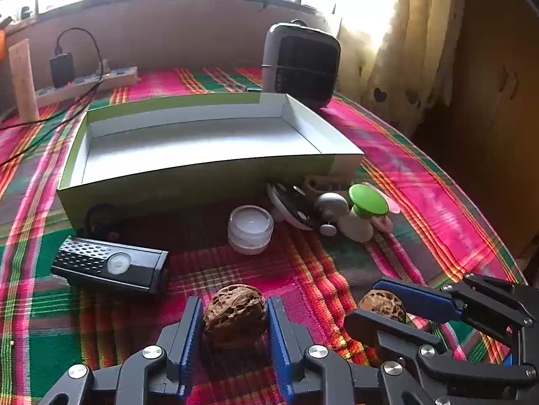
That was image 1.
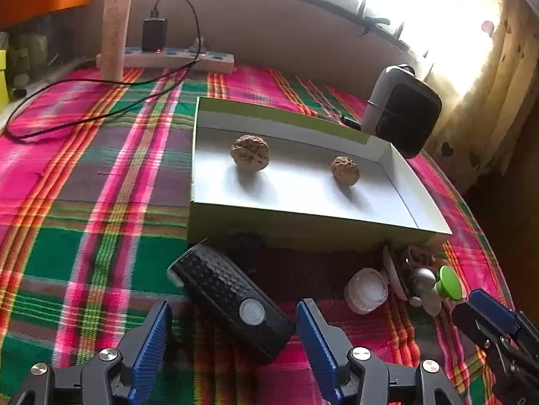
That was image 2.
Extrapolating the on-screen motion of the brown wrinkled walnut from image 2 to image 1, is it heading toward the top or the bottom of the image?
The bottom
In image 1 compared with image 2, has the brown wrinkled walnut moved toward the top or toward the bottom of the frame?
Toward the bottom
